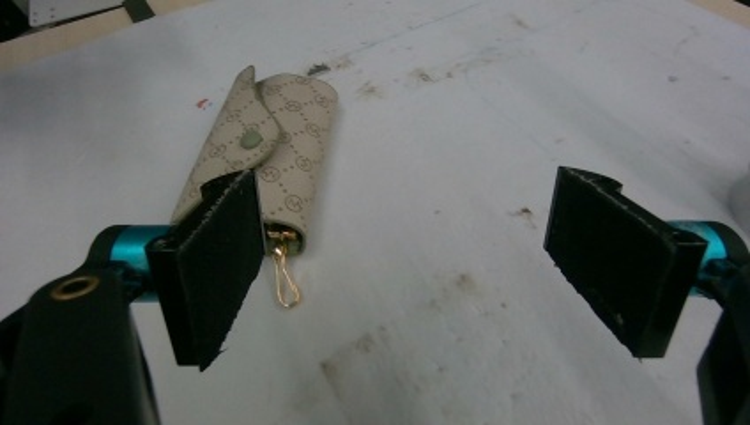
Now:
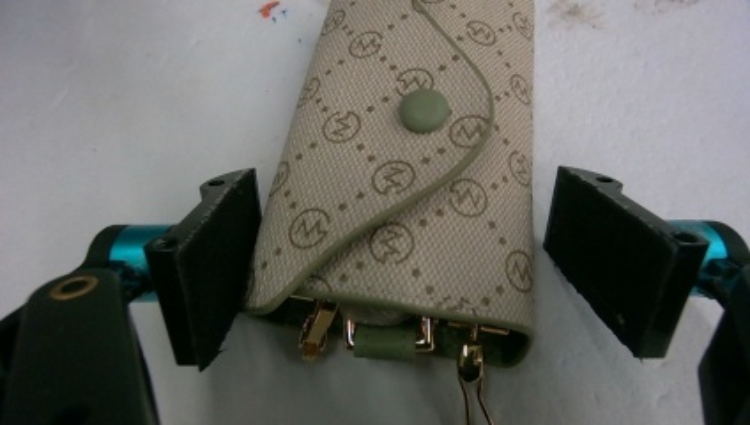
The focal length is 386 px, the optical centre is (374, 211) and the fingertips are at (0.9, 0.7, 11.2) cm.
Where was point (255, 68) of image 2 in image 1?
[191, 134]
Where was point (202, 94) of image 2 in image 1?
[161, 150]
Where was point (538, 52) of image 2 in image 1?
[348, 113]
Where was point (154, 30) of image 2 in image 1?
[136, 119]
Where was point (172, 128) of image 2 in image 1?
[144, 168]
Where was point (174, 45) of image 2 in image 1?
[147, 126]
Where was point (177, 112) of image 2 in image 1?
[147, 160]
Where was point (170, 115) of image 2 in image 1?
[143, 162]
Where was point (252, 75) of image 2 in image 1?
[189, 138]
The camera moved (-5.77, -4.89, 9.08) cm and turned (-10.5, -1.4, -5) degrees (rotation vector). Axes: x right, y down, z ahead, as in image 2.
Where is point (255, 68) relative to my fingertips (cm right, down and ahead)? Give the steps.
In image 1: (191, 134)
Lens distortion: small
With the camera's turn undone = (191, 134) rotated by (10.5, 1.4, 5) degrees = (203, 42)
Disparity in x = 203 - 255 = -52 px
Pixels from centre = 203 - 374 = -171 px
Depth = (focal length × move right - pixels from centre × move ahead) / disparity = (386 × (-5.77) - (-171) × 9.08) / (-52) = (-2227.22 - (-1552.68)) / (-52) = -674.54 / (-52) = 13.0 cm
Right of the camera = (x - centre x) × depth / focal length = (255 - 374) × 13.0 / 386 = -4.0 cm
Down from the camera = (y - centre y) × depth / focal length = (68 - 211) × 13.0 / 386 = -4.8 cm
Offset = (right, down, depth) - fingertips = (-4.0, -4.8, 13.0) - (0.9, 0.7, 11.2) = (-4.9, -5.5, 1.8) cm
Between the fingers? no
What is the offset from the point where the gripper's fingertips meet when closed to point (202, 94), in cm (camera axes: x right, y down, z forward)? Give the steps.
In image 1: (161, 150)
Lens distortion: small
With the camera's turn undone = (161, 150) rotated by (10.5, 1.4, 5) degrees = (172, 57)
Disparity in y = 57 - 94 = -37 px
Pixels from centre = 57 - 211 = -154 px
Depth = (focal length × move down - pixels from centre × move ahead) / disparity = (386 × (-4.89) - (-154) × 9.08) / (-37) = (-1887.54 - (-1398.32)) / (-37) = -489.22 / (-37) = 13.2 cm
Right of the camera = (x - centre x) × depth / focal length = (202 - 374) × 13.2 / 386 = -5.9 cm
Down from the camera = (y - centre y) × depth / focal length = (94 - 211) × 13.2 / 386 = -4.0 cm
Offset = (right, down, depth) - fingertips = (-5.9, -4.0, 13.2) - (0.9, 0.7, 11.2) = (-6.8, -4.7, 2.0) cm
Between the fingers? no
